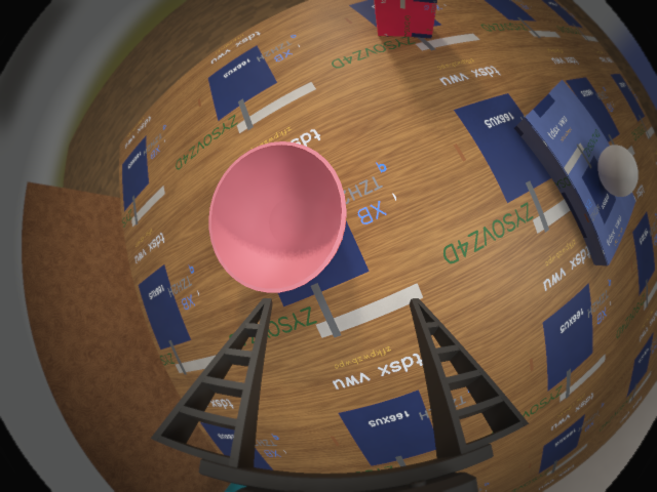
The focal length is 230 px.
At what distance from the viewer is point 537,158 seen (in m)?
0.16

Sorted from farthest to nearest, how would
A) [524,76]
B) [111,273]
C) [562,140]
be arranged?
[111,273] → [524,76] → [562,140]

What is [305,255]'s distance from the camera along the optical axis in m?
0.21

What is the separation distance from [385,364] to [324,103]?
0.28 meters

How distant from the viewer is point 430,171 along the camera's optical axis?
192 millimetres

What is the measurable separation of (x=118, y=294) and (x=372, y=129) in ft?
2.05

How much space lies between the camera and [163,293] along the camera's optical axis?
0.860 feet

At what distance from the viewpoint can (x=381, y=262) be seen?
7.93 inches

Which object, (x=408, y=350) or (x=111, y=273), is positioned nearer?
(x=408, y=350)

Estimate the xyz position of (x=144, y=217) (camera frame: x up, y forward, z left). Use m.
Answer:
(0.044, 0.275, 0.286)

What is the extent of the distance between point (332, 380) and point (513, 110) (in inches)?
14.22

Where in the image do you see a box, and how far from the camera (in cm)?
(406, 17), 16.2 cm

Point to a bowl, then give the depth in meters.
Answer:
(277,216), 0.219 meters

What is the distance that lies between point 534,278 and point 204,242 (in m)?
0.36

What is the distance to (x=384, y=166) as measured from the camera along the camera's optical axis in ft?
0.66

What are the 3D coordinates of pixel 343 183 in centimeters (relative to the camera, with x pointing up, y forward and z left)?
(5.8, 21.0, -1.4)

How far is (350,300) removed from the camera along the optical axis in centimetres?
20.7

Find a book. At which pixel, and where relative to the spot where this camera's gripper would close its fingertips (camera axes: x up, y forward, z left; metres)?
(567,172), offset (0.103, 0.019, -0.234)

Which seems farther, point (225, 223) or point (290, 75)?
point (290, 75)

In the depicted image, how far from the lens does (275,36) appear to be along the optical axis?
23.3 cm
